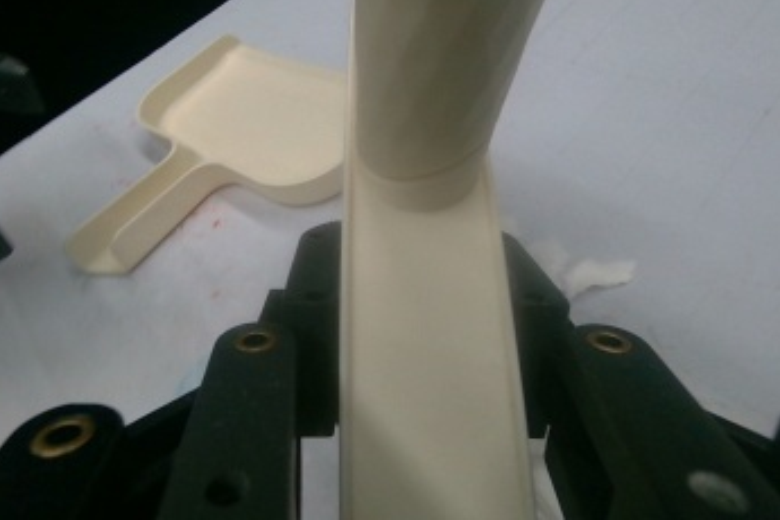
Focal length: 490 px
The handle at (111, 243) — how wide is it in reality (cm)? Roughly is fine. Answer in a sentence.
To fit around the handle at (111, 243), the fingers should spread 3 cm.
From this vantage point, how far off is the handle at (111, 243) (cm)? Roughly is fine. Answer in a sentence.
Relative to the camera, the handle at (111, 243) sits at a depth of 24 cm.
Depth reading at the cream plastic dustpan at (245, 109) (cm)? Roughly is fine. Answer in a sentence.
The z-distance from the camera to the cream plastic dustpan at (245, 109) is 31 cm.
how long is the handle at (111, 243) actually, not in the image
I need it in cm. Roughly is fine. Answer in a sentence.
Along its longest axis, the handle at (111, 243) measures 8 cm.
